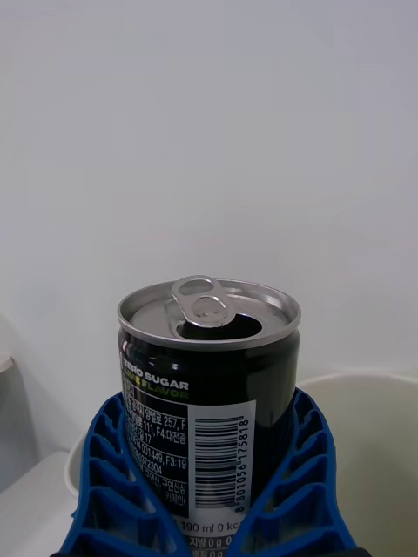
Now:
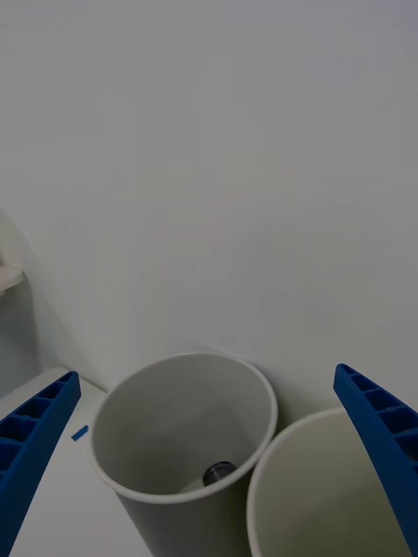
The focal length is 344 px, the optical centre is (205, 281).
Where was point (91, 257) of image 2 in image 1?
[65, 319]
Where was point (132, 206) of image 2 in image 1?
[89, 259]
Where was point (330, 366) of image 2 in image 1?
hidden
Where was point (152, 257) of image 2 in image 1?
[114, 299]
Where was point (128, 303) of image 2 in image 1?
[104, 352]
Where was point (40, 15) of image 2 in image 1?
out of view
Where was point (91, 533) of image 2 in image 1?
out of view
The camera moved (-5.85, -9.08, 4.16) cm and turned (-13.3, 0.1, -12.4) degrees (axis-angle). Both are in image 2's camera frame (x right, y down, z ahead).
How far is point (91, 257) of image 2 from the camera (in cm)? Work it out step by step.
In image 1: (65, 319)
Lens distortion: small
Without the rotation = (65, 319) rotated by (13.3, -0.1, 12.4) degrees = (66, 208)
Shift in y = 208 - 257 = -49 px
Pixels from centre = 208 - 281 = -73 px
Depth = (focal length · move down - pixels from centre · move ahead) / shift = (344 · (-9.08) - (-73) · 4.16) / (-49) = (-3123.52 - (-303.68)) / (-49) = -2819.84 / (-49) = 57.5 cm
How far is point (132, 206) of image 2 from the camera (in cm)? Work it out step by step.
In image 1: (89, 259)
Lens distortion: small
Without the rotation = (89, 259) rotated by (13.3, -0.1, 12.4) degrees = (99, 150)
Shift in y = 150 - 206 = -56 px
Pixels from centre = 150 - 281 = -131 px
Depth = (focal length · move down - pixels from centre · move ahead) / shift = (344 · (-9.08) - (-131) · 4.16) / (-56) = (-3123.52 - (-544.96)) / (-56) = -2578.56 / (-56) = 46.0 cm
